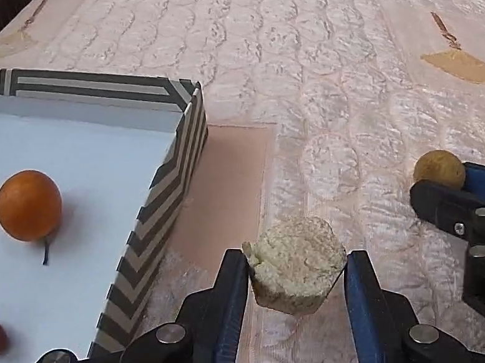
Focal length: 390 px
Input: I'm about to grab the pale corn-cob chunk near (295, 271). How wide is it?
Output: About 3.1 centimeters.
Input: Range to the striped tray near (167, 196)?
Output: 14.9 centimeters or so.
